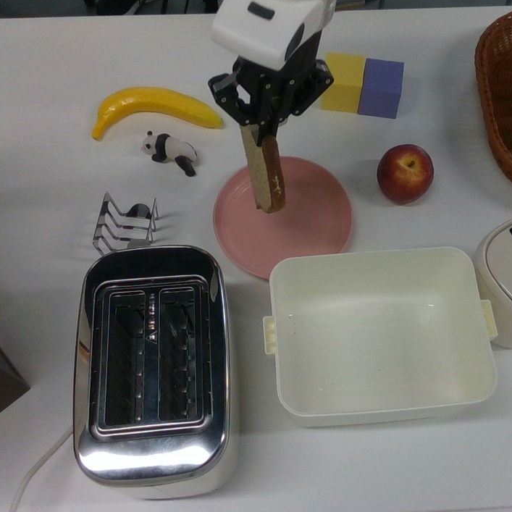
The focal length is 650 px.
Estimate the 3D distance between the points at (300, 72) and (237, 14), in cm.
10.6
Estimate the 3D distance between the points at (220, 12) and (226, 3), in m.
0.010
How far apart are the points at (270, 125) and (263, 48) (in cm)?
19.9
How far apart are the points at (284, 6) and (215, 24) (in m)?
0.057
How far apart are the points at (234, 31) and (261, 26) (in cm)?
2.1
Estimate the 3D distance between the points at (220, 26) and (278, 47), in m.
0.049
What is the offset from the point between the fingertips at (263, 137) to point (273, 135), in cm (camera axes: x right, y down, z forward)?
1.2, 0.0, -1.4
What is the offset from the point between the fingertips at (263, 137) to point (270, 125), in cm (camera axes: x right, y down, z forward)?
0.9, -0.9, -2.1
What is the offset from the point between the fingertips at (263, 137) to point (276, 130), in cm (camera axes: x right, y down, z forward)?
1.6, -0.4, -1.9
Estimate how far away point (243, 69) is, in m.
0.613
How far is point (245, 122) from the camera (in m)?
0.672
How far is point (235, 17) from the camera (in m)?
0.511
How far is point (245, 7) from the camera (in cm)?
51.4
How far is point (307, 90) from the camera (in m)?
0.675
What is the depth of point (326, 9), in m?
0.542
